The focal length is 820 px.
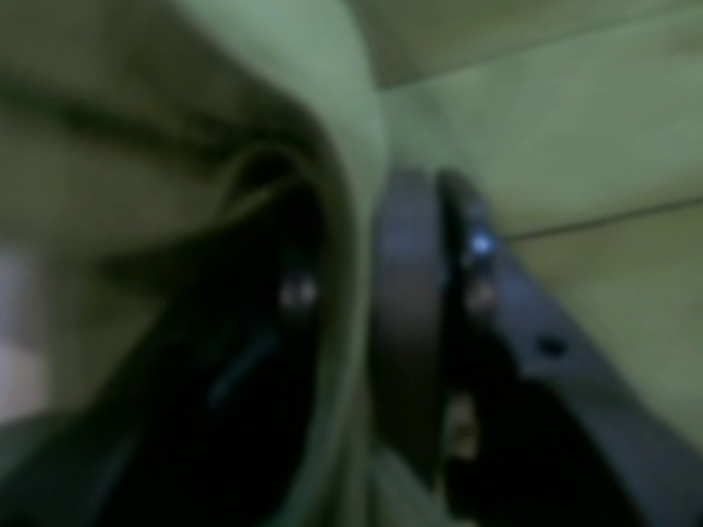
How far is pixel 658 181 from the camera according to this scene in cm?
14.4

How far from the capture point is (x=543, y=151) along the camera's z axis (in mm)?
144

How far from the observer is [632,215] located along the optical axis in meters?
0.143

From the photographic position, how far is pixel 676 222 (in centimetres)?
14.4

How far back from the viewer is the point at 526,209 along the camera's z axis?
14.2 cm

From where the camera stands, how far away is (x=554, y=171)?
14.3cm
